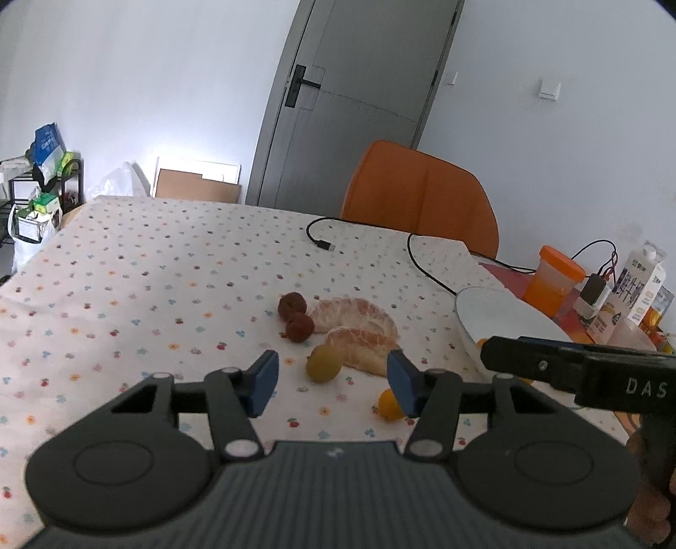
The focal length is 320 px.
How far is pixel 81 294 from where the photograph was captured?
0.213 metres

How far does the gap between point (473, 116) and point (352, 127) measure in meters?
0.648

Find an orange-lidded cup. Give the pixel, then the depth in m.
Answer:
(554, 281), 0.454 m

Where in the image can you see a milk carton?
(642, 287)

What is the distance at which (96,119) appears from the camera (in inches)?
44.43

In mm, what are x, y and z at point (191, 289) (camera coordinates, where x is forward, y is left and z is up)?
(272, 134, -8)

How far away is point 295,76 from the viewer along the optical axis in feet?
4.357

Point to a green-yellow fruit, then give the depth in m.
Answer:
(323, 363), 0.222 m

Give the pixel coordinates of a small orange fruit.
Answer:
(391, 403)

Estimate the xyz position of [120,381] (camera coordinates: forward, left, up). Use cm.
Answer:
(16.6, 14.3, -6.7)

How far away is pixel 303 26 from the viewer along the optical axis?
117.7 centimetres

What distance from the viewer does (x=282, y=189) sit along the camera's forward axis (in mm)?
1652

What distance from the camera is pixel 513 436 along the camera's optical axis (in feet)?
0.186

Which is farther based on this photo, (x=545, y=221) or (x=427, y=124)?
(x=427, y=124)

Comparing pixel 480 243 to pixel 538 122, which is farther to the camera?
pixel 538 122

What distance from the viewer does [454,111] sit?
138.0cm

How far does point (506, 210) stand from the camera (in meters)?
1.094

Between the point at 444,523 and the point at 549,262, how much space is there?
1.810ft

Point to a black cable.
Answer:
(417, 265)

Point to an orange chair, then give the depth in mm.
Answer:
[418,194], 783 mm

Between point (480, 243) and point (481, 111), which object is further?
point (481, 111)

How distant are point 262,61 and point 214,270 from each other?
1.467 metres

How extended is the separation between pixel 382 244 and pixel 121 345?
1.336 ft
